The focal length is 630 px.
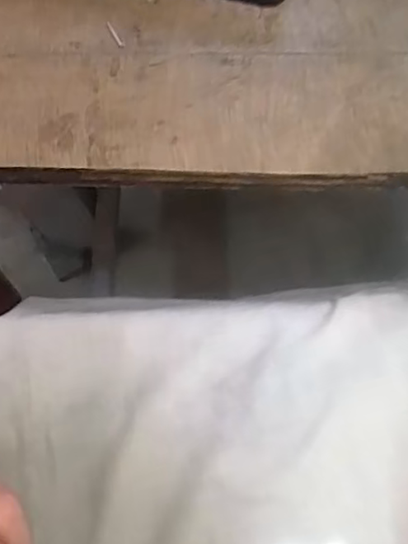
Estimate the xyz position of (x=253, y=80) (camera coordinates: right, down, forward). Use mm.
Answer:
(20, -77, 250)

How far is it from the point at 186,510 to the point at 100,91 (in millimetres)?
157

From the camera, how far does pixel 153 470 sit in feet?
0.750

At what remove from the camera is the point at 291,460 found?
233mm

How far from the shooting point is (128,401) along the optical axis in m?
0.238

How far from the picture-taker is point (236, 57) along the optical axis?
9.96 inches

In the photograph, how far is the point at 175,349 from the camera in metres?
0.246

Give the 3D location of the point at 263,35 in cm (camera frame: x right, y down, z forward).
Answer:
(2.5, -9.8, 25.6)

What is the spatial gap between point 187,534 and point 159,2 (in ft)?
0.678

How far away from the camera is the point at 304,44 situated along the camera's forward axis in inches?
10.03

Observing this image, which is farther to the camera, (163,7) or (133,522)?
(163,7)

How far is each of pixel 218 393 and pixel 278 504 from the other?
41 millimetres

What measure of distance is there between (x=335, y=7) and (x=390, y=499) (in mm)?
188

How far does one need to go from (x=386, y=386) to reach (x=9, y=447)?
0.138 meters

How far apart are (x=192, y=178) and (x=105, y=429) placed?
0.098 m

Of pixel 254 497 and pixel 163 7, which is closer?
pixel 254 497

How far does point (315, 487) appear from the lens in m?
0.231

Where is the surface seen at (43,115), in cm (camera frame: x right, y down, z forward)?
(-6.4, -6.2, 24.2)

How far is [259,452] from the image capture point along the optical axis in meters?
0.233

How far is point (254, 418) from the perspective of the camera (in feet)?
0.772
